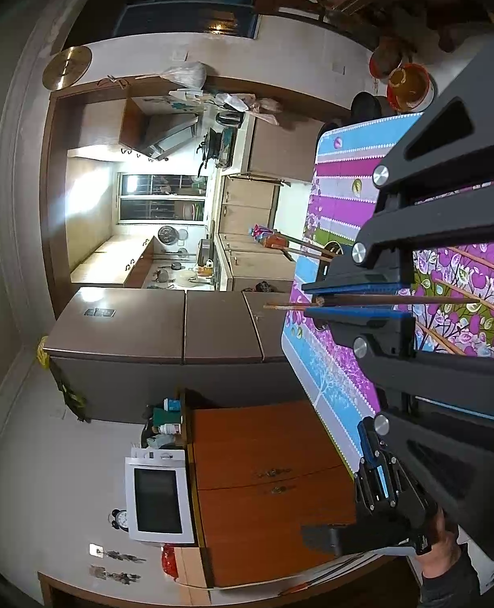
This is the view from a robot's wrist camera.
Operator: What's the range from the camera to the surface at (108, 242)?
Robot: 2.88 metres.
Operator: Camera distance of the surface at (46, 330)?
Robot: 1.49 metres.
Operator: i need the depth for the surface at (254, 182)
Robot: 2.87 metres.
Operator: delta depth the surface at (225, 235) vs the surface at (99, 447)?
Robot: 1.97 metres.
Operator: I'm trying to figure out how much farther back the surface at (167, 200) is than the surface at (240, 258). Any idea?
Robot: 0.99 metres.
